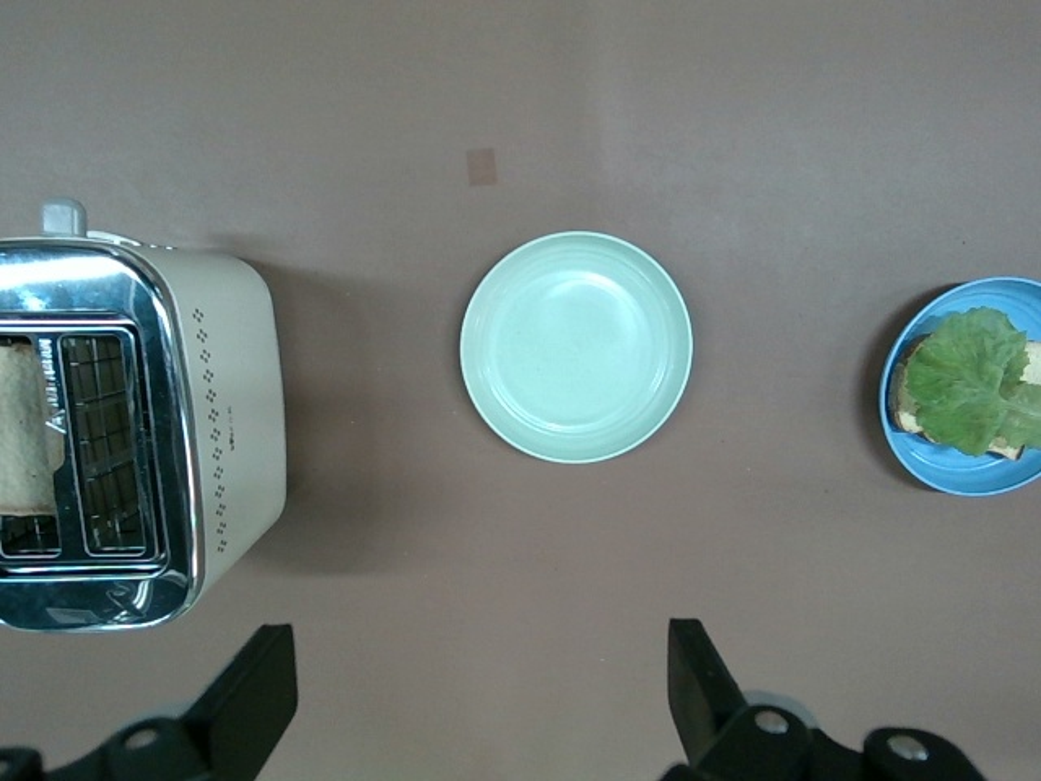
Determine the physical width of the plate at [576, 345]. Use inches. Leave out the unit.

7.8

What depth would a depth sensor at the camera report for the tan bread slice at [901, 405] (inches)? Leave out the unit.

22.1

camera to the toaster distance pls
Use inches. Leave out the unit.

15.0

